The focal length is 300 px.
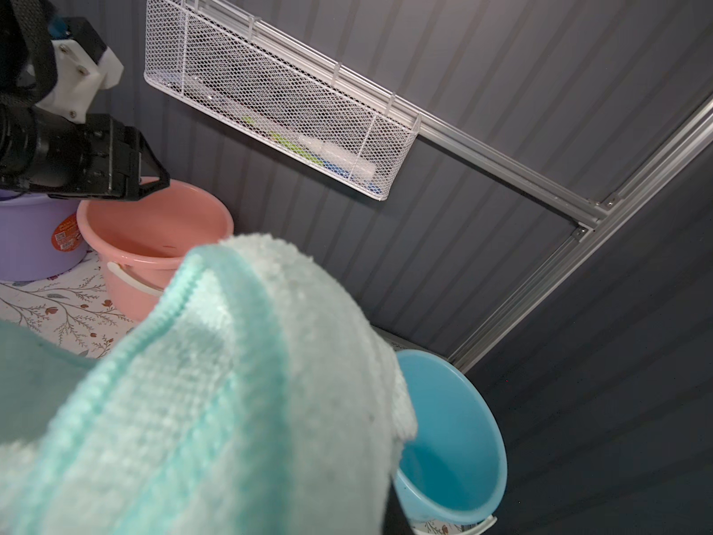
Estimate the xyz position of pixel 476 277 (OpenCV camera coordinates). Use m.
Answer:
(0.267, 0.019, 0.677)

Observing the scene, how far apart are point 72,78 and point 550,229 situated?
0.712m

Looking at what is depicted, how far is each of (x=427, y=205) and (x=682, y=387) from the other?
1.409 feet

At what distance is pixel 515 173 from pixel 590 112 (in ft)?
0.425

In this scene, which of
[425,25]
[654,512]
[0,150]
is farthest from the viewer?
[425,25]

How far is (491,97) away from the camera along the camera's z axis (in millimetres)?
491

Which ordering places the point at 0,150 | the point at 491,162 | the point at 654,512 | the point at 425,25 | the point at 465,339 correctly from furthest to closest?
the point at 465,339
the point at 491,162
the point at 425,25
the point at 654,512
the point at 0,150

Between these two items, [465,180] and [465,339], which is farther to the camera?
[465,339]

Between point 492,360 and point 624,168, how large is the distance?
437 millimetres

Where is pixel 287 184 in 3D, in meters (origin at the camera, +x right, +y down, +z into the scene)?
(-0.147, -0.165, 0.630)

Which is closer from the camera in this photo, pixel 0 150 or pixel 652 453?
pixel 0 150

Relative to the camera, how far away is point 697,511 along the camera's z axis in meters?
0.335

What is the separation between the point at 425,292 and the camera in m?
0.718

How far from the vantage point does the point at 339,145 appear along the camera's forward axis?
0.473m

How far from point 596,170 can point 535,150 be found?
0.369 ft

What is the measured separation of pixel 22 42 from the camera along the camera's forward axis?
0.578 feet

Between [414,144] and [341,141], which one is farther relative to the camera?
[414,144]

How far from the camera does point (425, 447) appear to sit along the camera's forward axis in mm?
558

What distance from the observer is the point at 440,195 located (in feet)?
1.941

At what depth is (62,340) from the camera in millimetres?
473

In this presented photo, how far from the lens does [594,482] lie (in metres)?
0.433

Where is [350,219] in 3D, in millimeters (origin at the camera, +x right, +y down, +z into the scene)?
(-15, -97, 649)

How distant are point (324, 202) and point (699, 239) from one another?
1.944 feet
